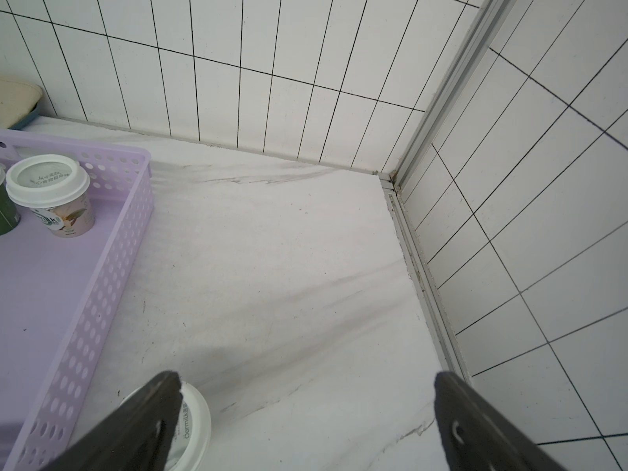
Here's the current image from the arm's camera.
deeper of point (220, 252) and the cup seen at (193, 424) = point (220, 252)
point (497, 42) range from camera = 42 cm
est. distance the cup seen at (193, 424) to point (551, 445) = 38 cm
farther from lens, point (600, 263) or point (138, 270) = point (138, 270)
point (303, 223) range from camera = 45 cm
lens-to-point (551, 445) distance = 30 cm
